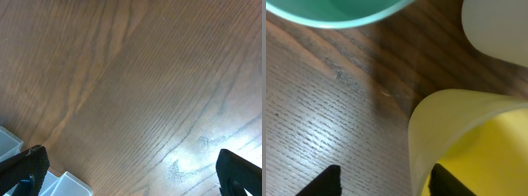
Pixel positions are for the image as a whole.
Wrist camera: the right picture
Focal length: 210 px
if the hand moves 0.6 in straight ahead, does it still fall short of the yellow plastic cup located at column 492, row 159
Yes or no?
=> Yes
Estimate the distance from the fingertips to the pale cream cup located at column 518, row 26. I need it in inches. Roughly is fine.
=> 3
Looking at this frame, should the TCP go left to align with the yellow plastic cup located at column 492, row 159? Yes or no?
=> No
